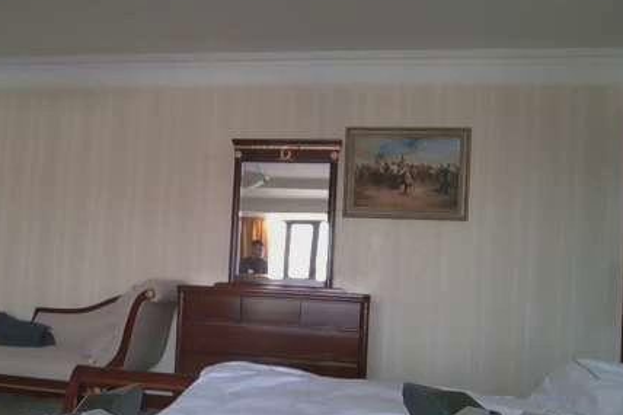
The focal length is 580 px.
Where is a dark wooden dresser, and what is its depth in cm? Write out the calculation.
Pixel: (313, 329)
Opposite edges: (178, 329), (367, 331)
Size in pixels = √((367 - 178)² + (331 - 329)²) = 189 px
True size ≈ 108.8 cm
Distance from the camera = focal length · true size / size in pixels = 580 · 108.8 / 189 = 333.9 cm
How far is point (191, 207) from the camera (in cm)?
383.6
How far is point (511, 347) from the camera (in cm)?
345.4
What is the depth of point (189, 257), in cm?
382.4
